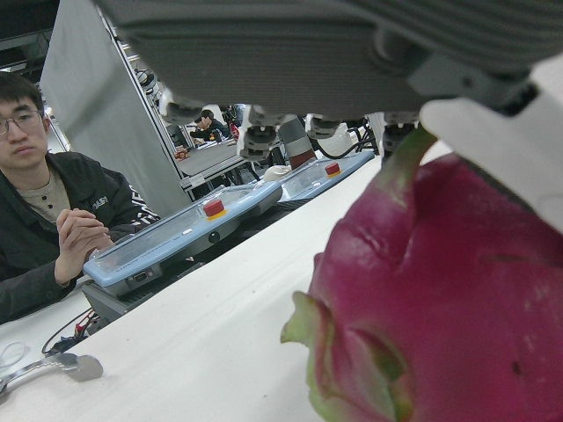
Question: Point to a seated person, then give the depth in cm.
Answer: (44,219), 101 centimetres

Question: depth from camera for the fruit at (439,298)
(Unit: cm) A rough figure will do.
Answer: About 9 centimetres from the camera.

